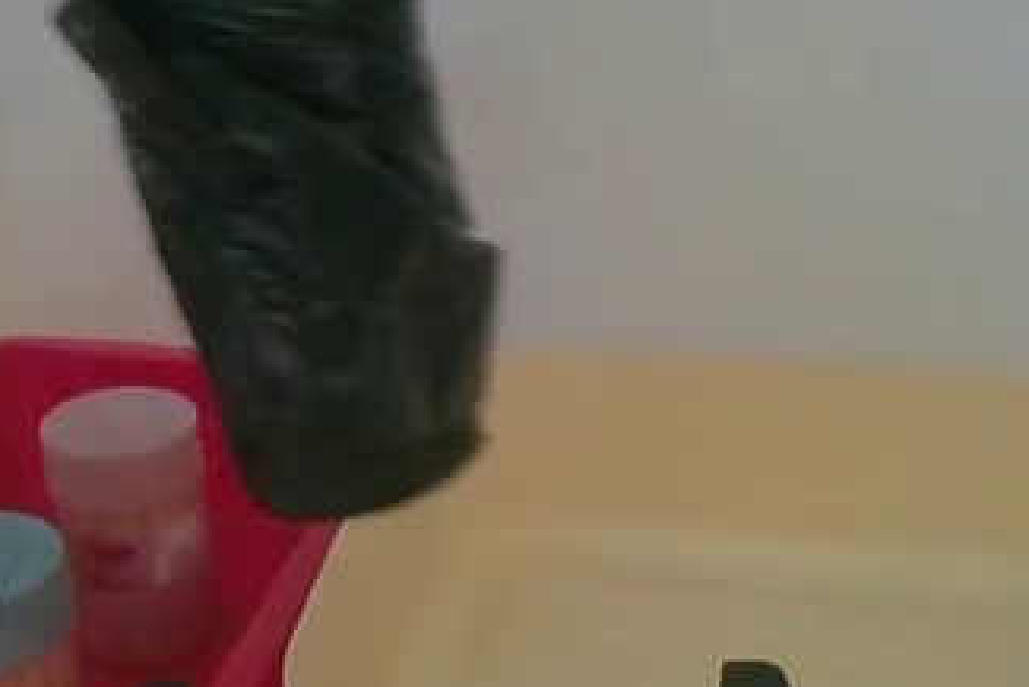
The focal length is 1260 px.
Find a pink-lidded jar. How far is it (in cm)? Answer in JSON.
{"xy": [121, 444], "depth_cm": 38.5}
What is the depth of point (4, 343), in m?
0.497
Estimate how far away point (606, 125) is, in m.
0.496
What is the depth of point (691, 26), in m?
0.474
